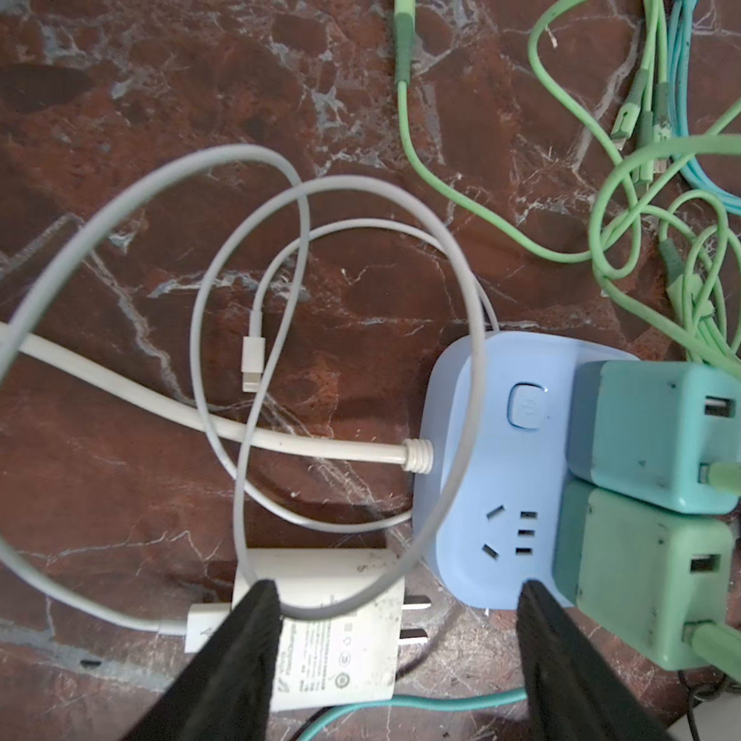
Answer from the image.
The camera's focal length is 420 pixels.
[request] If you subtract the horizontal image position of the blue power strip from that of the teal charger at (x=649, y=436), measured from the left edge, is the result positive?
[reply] Yes
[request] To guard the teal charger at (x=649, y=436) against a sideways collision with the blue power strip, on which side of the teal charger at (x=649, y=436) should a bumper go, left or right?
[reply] Left
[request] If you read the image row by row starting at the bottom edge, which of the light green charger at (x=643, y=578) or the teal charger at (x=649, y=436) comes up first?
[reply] The light green charger
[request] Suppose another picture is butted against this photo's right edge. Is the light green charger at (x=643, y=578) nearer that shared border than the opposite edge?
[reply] Yes
